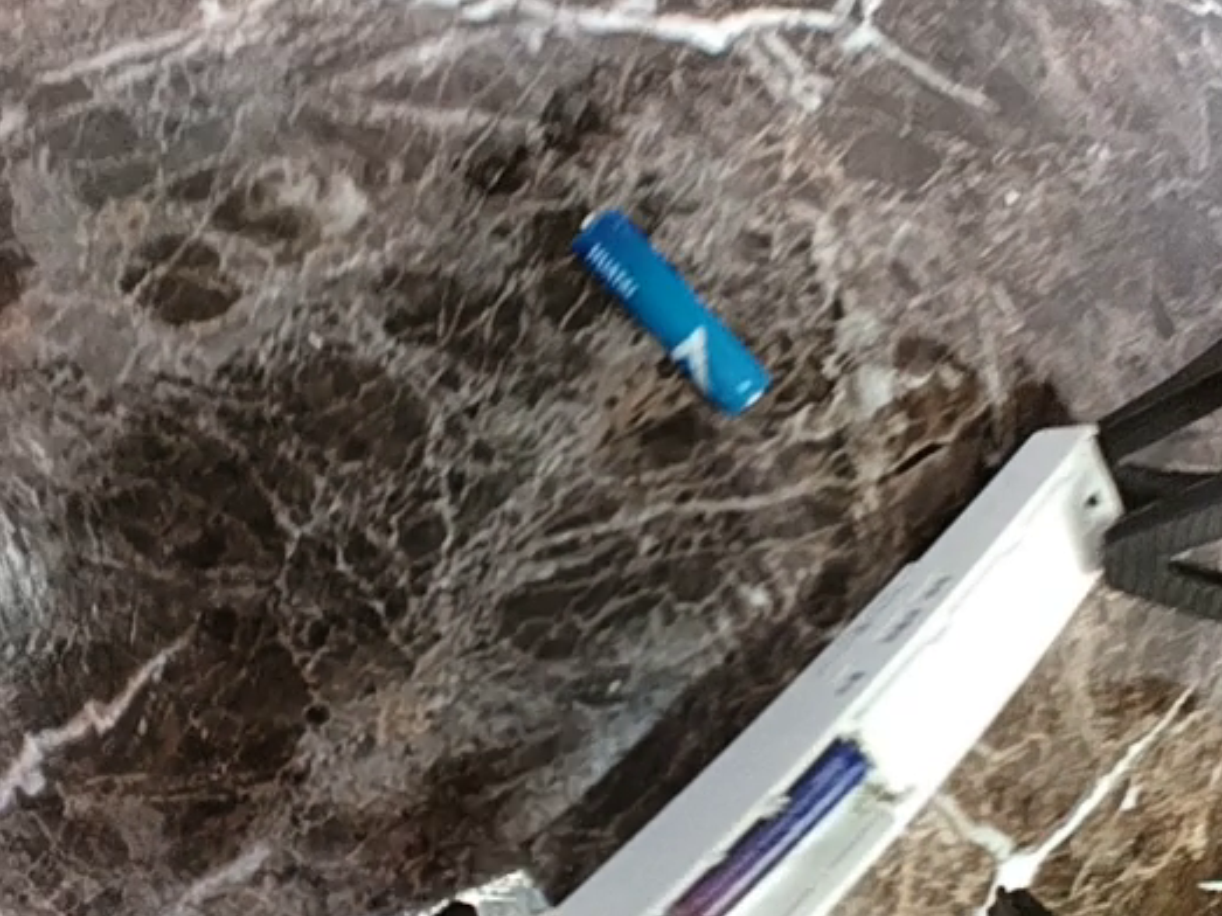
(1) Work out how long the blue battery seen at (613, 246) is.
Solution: approximately 1.7 inches
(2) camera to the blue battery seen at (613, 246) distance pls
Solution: approximately 5.0 inches
